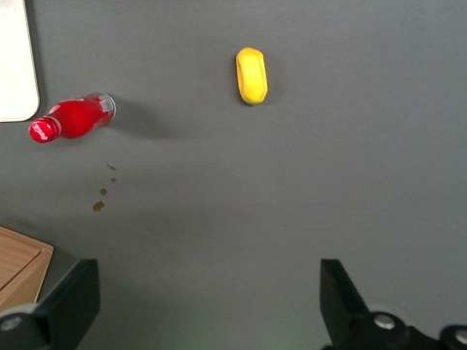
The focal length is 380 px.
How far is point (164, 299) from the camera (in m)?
0.665
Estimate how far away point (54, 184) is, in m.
0.621
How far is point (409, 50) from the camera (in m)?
0.575
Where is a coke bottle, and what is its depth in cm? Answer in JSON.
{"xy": [73, 119], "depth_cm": 46.4}
